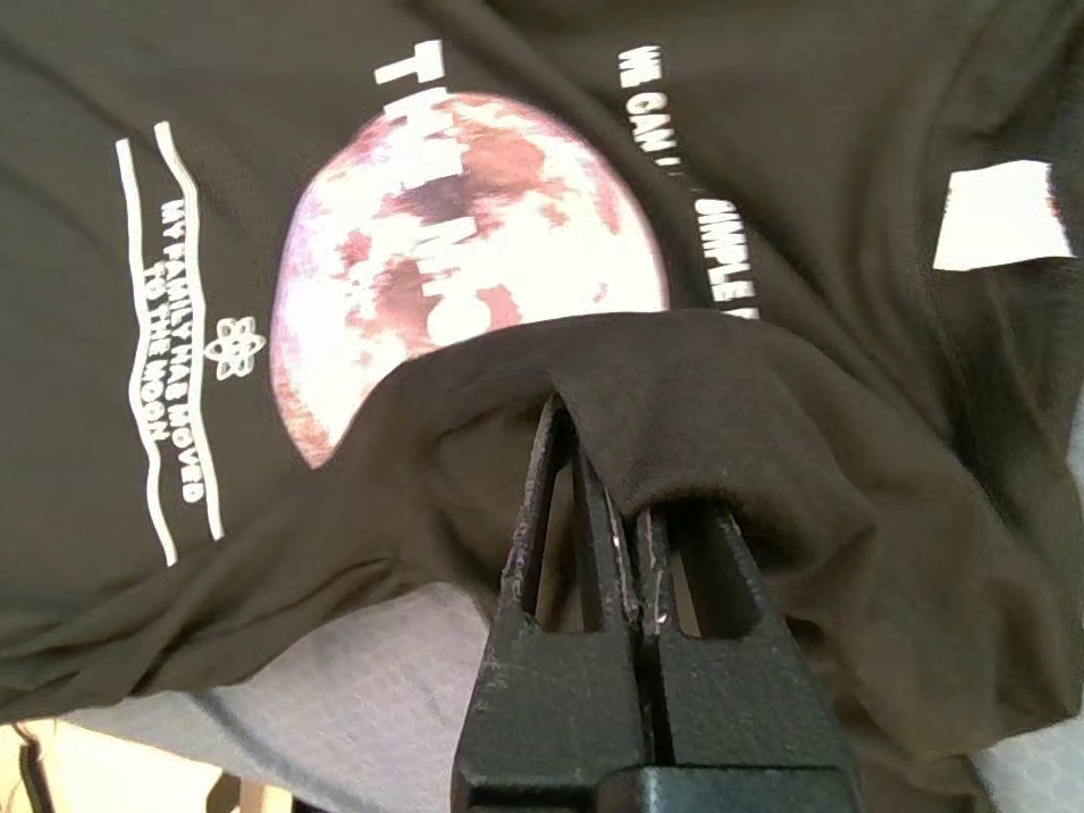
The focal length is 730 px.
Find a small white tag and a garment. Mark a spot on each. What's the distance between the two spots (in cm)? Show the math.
Small white tag: at (1000, 214), depth ≈ 17.8 cm
Garment: at (203, 217), depth ≈ 26.3 cm
Gap in the image plane ≈ 23.8 cm
Depth gap = 26.3 - 17.8 = 8.5 cm
Straight-line distance = √(gap in the image plane² + depth gap²) = √(23.8² + 8.5²) = 25.3 cm
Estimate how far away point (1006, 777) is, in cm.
20.1
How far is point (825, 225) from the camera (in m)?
0.191
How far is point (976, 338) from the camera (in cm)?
18.1
